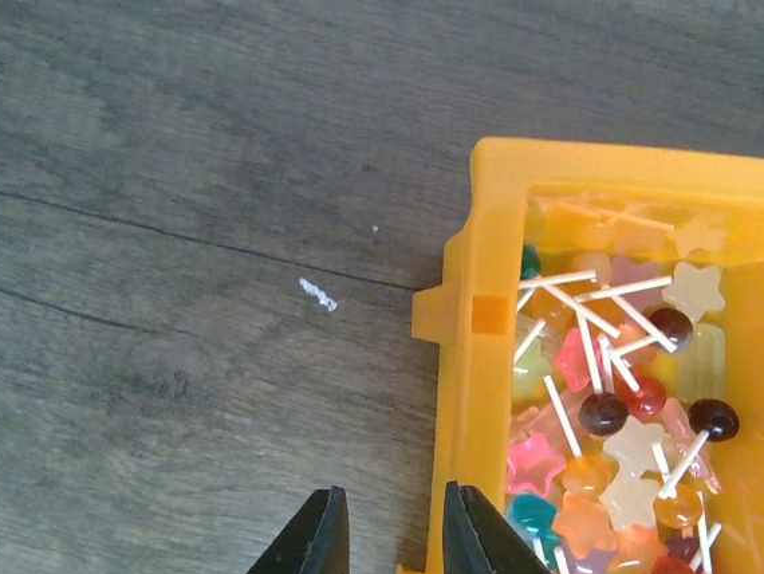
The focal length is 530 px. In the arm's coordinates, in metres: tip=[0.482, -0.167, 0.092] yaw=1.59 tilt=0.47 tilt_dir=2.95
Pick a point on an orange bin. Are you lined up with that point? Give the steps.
Orange bin: at (761, 200)
Going straight down, the gripper lands at: (372, 437)
Error right in the image ≈ 0.077 m
Error up in the image ≈ 0.060 m
Image right, in the arm's axes = (cos(yaw), sin(yaw)) = (cos(1.59), sin(1.59)) = (-0.019, 1.000)
Image up, in the arm's axes = (-sin(yaw), cos(yaw)) = (-1.000, -0.019)
Move = error right * image right + error up * image up = 0.077 * (-0.019, 1.000) + 0.060 * (-1.000, -0.019) = (-0.061, 0.076) m
New position = tip + move = (0.482, -0.167) + (-0.061, 0.076) = (0.421, -0.091) m
Length of the move = sqrt((-0.061)^2 + 0.076^2) = 0.097 m
Lined up (within 0.02 m)? 0.097 >= 0.02, so no
